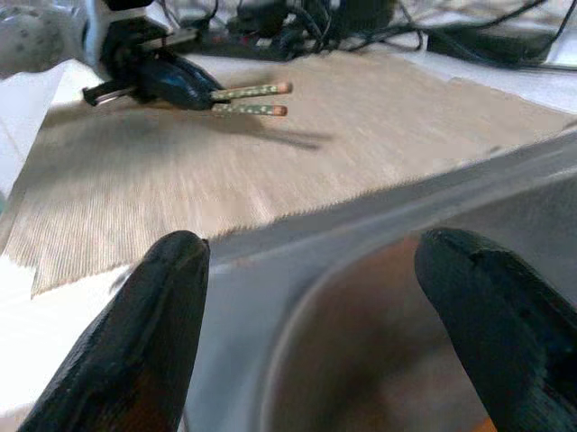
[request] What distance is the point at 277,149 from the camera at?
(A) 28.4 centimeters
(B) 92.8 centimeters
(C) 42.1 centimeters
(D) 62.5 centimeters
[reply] A
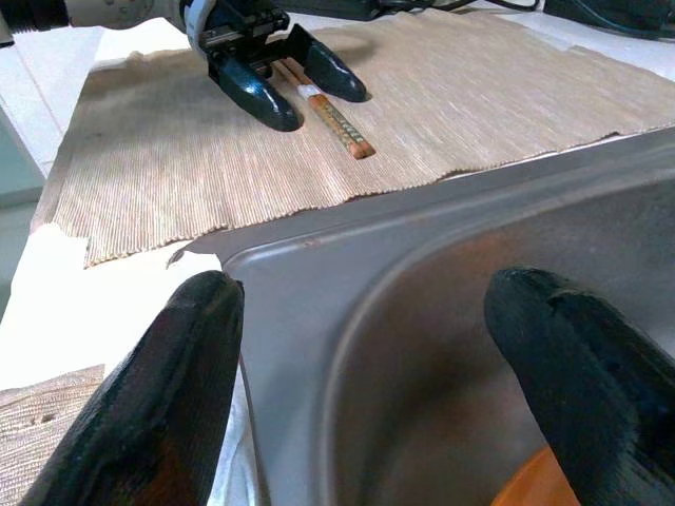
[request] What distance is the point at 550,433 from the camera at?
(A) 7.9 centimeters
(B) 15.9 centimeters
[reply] A
